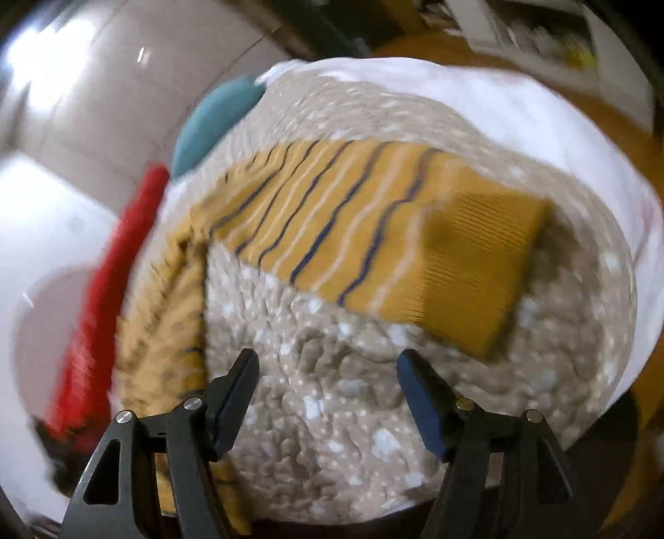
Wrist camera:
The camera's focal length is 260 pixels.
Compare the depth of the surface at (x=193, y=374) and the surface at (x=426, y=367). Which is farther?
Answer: Checking the surface at (x=193, y=374) against the surface at (x=426, y=367), the farther from the camera turns out to be the surface at (x=193, y=374).
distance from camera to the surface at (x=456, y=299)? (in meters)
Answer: The surface at (x=456, y=299) is at a depth of 0.098 metres.
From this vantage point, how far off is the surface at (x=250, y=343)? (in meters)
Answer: By my estimate, the surface at (x=250, y=343) is 0.189 metres from the camera.
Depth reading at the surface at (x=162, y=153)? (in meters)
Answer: The camera sees the surface at (x=162, y=153) at a depth of 1.716 metres.
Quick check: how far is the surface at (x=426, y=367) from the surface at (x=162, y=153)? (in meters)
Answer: The straight-line distance between the surface at (x=426, y=367) and the surface at (x=162, y=153) is 2.555 metres.
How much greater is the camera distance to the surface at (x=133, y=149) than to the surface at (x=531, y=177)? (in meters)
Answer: Behind the surface at (x=531, y=177), at a greater camera distance, sits the surface at (x=133, y=149), by 1.443 metres.
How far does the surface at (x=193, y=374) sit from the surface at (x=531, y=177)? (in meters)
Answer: The surface at (x=193, y=374) lies at a distance from the surface at (x=531, y=177) of about 0.309 metres.
